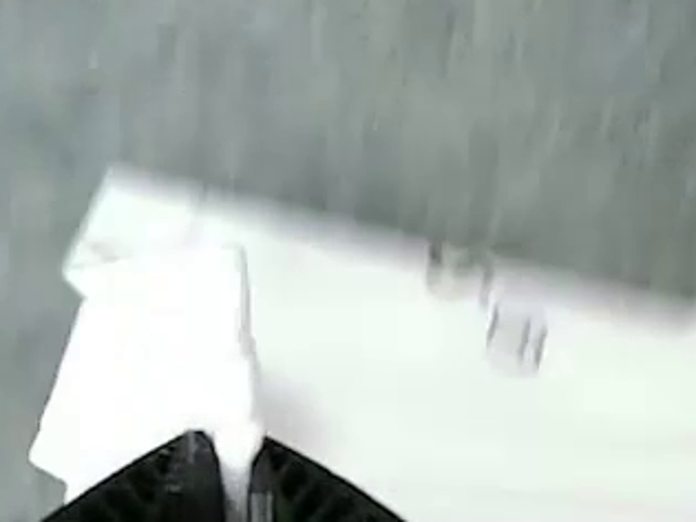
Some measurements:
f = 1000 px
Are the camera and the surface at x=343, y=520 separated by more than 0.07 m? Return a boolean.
true
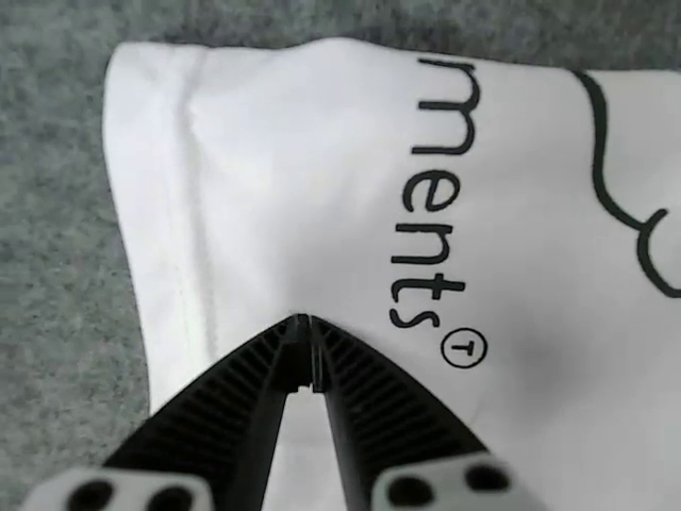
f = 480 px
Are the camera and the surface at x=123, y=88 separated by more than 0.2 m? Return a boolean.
false
